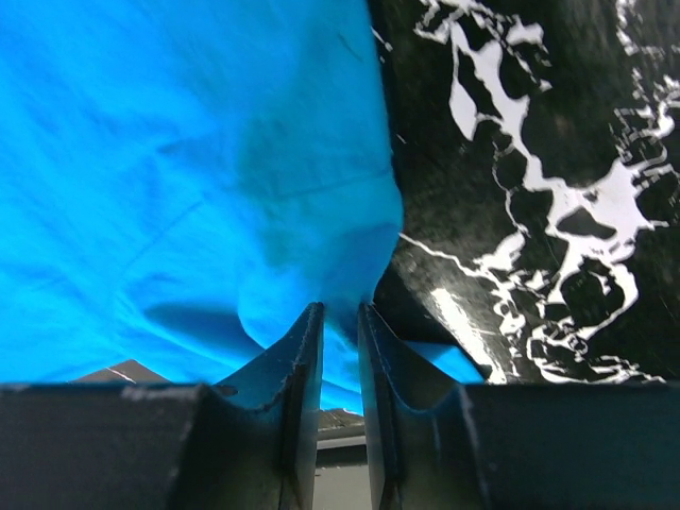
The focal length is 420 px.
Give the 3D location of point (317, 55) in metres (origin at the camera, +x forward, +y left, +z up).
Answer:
(0.110, 0.007, 0.054)

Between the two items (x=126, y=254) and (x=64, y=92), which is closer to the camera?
(x=64, y=92)

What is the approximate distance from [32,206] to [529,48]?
0.194 meters

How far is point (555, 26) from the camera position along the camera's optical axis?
9.9 cm

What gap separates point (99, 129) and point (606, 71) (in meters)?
0.155

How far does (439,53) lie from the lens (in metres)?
0.108

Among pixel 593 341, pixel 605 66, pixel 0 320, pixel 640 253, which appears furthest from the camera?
pixel 0 320

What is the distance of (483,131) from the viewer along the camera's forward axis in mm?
118

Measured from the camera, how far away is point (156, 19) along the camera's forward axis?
0.115m

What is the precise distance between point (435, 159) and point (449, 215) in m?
0.021

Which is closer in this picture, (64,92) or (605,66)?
(605,66)

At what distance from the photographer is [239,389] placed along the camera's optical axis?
0.075 metres

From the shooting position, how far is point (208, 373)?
223 mm

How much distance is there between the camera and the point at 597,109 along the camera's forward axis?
0.108m

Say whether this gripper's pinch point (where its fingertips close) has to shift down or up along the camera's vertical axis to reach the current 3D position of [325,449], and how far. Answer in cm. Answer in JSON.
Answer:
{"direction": "down", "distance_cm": 11.0}

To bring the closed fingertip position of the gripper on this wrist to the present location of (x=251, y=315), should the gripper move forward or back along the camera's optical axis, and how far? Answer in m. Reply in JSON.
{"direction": "forward", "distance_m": 0.032}

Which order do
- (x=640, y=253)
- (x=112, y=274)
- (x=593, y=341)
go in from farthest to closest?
(x=112, y=274) > (x=593, y=341) > (x=640, y=253)

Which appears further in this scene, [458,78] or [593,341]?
[593,341]

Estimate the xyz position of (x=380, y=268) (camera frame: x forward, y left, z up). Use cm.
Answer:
(15.4, -1.4, -0.3)

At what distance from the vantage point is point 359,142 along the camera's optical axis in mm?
125

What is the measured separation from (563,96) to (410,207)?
54 millimetres

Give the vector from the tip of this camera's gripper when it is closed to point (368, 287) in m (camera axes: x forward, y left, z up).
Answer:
(0.011, -0.011, 0.009)

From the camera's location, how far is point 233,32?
112 mm

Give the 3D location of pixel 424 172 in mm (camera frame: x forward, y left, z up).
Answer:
(130, -25, 27)

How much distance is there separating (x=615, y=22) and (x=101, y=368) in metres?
0.295

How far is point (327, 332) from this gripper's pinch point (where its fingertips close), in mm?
25

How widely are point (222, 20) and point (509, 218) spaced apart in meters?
0.103
